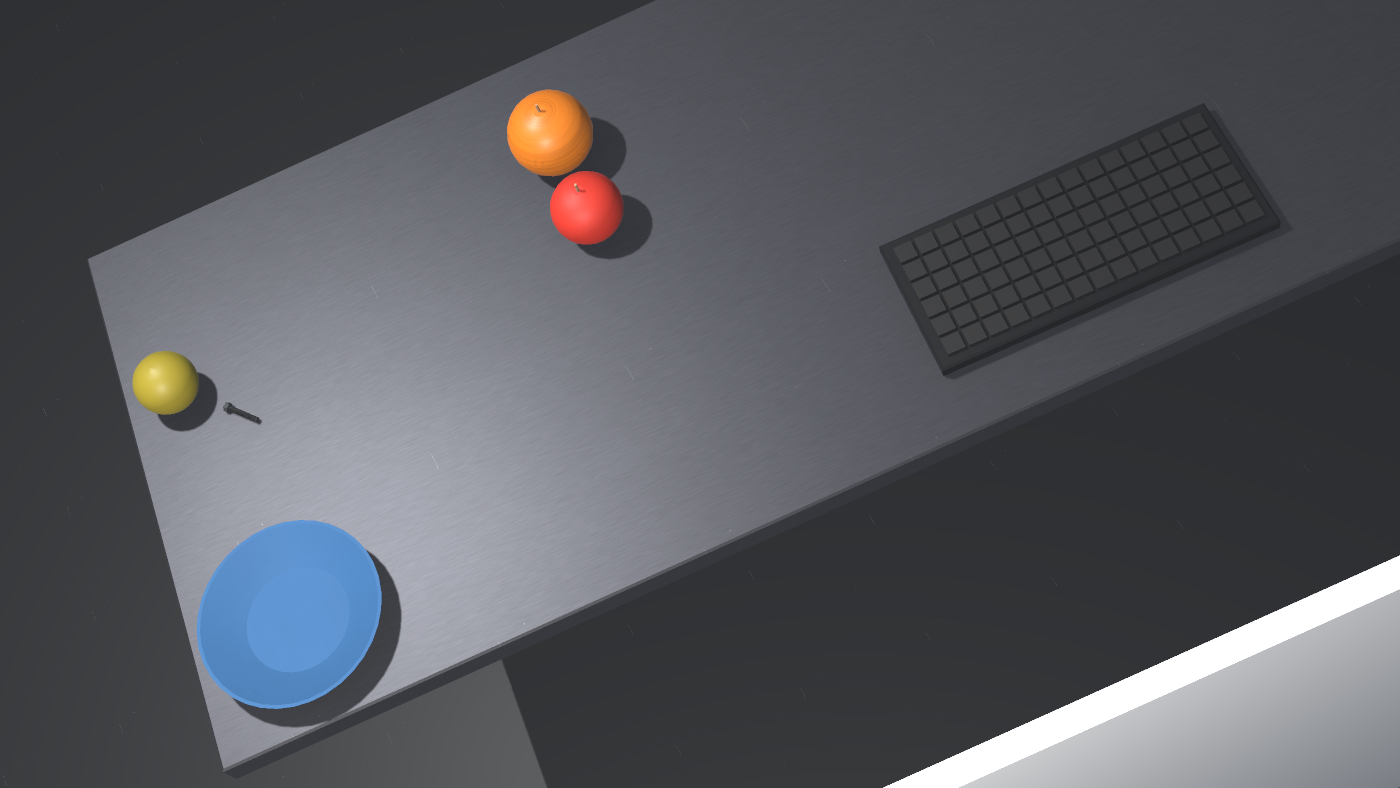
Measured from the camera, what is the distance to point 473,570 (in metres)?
1.450

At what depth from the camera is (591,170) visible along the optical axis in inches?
62.53

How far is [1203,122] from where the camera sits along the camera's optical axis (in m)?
1.468

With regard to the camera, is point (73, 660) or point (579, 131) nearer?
point (579, 131)

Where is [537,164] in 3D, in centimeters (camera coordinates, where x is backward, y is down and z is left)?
(-155.0, -20.4, 14.4)

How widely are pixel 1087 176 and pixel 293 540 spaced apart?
2.417ft

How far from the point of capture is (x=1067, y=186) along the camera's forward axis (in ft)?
4.818

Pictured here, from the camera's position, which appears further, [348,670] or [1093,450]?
[1093,450]

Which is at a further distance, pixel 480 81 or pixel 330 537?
pixel 480 81

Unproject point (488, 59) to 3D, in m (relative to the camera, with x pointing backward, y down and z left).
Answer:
(-2.750, -0.527, 0.333)

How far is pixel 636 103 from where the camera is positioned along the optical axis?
1.609 m

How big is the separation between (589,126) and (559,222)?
9.9 centimetres

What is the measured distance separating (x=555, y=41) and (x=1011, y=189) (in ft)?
4.602

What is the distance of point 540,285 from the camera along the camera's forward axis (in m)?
1.549

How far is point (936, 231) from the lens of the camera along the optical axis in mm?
1475

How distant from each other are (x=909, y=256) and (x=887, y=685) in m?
0.898

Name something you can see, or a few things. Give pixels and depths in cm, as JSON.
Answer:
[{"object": "keyboard", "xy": [1077, 238], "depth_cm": 144.7}]

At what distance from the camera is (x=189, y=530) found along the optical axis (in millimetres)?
1518
